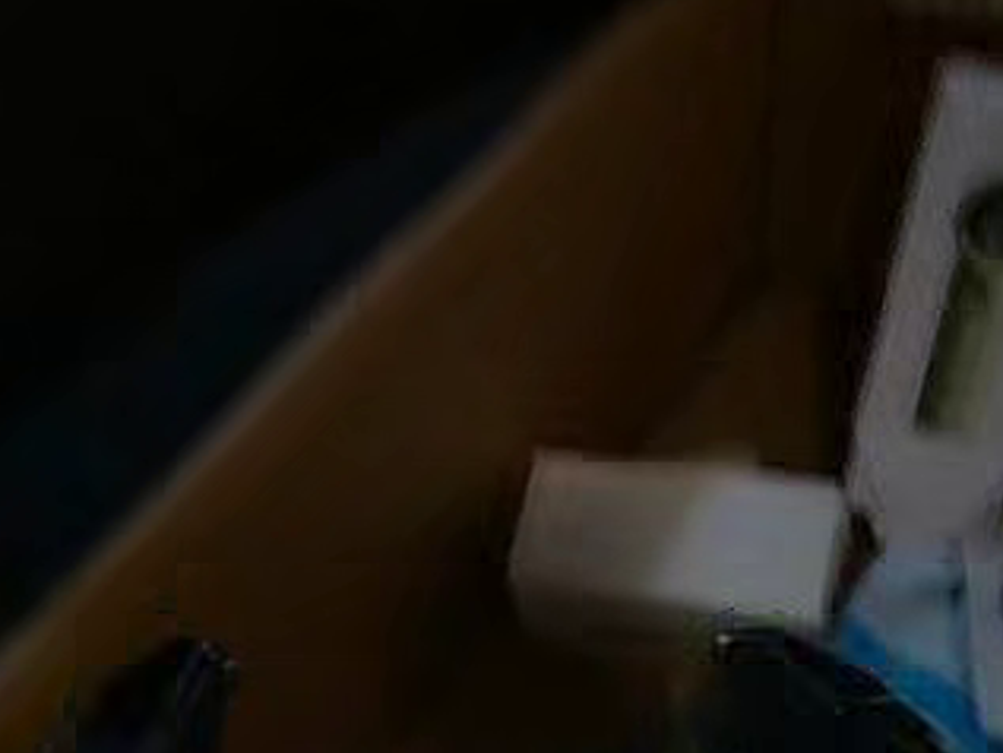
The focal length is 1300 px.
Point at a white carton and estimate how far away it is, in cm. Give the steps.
Location: (681, 548)
Opposite edges: (514, 541), (843, 561)
Size in the image = sqrt((843 - 514)^2 + (561 - 541)^2) = 330 px
Physical size ≈ 9.2 cm
Distance = focal length * physical size / size in the image = 1300 * 9.2 / 330 = 36.2 cm
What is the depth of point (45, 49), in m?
0.336
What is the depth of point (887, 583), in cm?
36.6
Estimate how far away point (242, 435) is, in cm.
27.4
